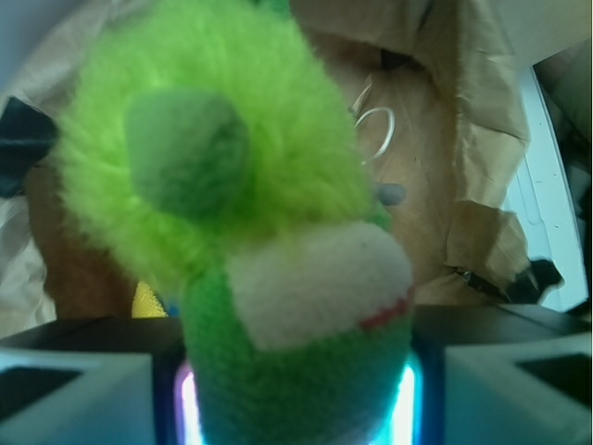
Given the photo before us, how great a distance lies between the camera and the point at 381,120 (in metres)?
0.214

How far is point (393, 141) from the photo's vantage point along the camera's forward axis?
8.50 inches

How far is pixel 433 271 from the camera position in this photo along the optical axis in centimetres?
22.0

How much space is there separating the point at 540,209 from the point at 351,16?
0.692ft

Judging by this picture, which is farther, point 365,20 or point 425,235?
point 425,235

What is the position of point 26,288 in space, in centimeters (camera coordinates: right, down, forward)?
(-10.4, 2.5, 11.6)

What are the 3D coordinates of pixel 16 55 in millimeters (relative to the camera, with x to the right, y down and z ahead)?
(-137, -89, 139)

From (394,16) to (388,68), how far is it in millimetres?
80

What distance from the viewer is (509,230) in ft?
0.397

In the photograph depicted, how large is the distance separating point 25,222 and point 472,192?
190 millimetres

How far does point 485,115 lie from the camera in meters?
0.126

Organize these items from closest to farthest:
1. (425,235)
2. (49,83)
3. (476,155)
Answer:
(49,83) → (476,155) → (425,235)

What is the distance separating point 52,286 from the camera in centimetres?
12.6

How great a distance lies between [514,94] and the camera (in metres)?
0.115

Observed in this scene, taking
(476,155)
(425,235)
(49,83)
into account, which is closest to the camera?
(49,83)

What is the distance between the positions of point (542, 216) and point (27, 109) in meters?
0.330

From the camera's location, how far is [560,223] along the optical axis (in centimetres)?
23.0

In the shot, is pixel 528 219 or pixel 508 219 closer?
pixel 508 219

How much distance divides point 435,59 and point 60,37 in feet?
0.557

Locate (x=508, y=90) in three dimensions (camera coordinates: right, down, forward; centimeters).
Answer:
(9.0, -5.5, 11.4)

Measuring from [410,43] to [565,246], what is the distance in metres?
0.219

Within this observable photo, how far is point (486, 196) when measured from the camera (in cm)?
13.0

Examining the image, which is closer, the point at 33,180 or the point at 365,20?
the point at 33,180
